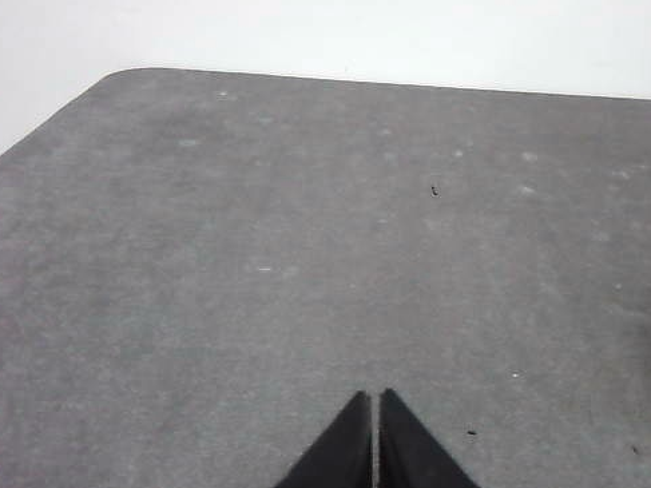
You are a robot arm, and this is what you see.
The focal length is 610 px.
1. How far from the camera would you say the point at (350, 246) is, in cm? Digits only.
39.6
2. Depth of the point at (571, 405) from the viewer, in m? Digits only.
0.277
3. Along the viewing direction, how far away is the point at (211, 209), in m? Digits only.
0.434
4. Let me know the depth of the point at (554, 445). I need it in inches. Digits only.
10.1
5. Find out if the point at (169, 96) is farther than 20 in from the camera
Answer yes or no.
Yes.
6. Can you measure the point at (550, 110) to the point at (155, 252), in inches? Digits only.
18.3
